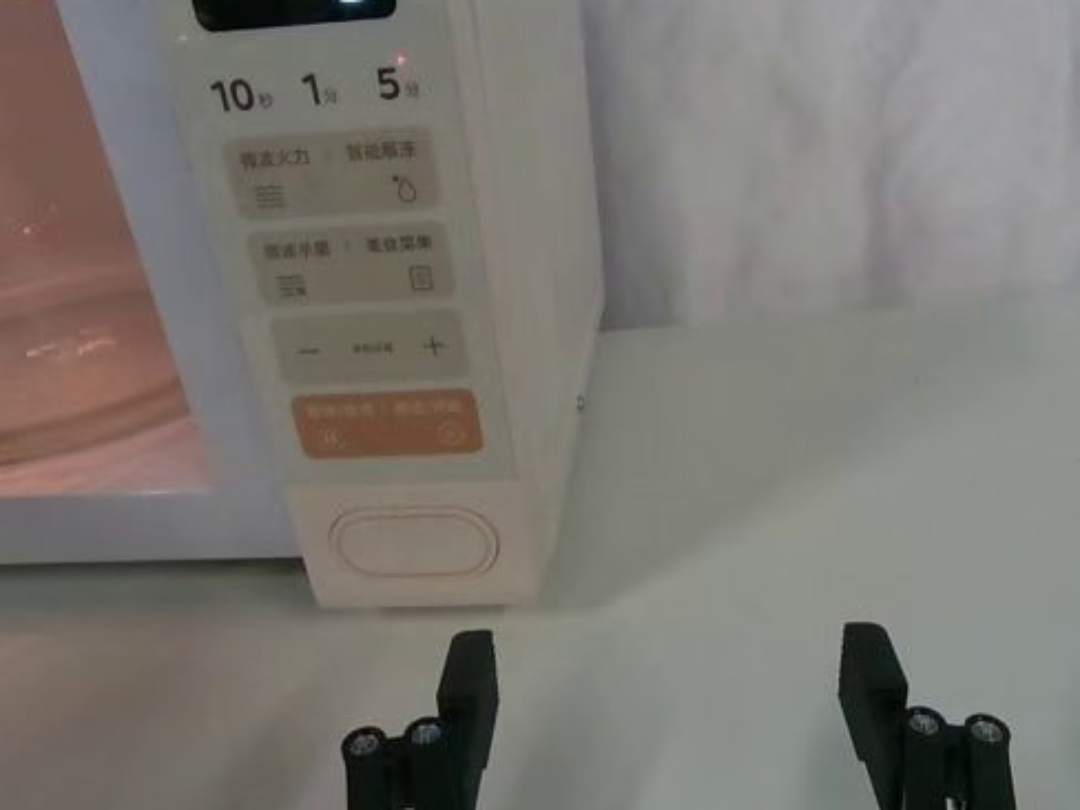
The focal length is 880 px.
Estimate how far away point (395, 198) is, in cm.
23.9
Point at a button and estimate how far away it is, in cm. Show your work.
Location: (399, 541)
Edges: (330, 542), (496, 542)
Size in pixels = 496 - 330 = 166 px
Real size ≈ 5.6 cm
Depth = focal length * real size / size in pixels = 880 * 5.6 / 166 = 29.7 cm
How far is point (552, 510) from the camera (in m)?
0.32
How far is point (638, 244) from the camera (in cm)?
60.3
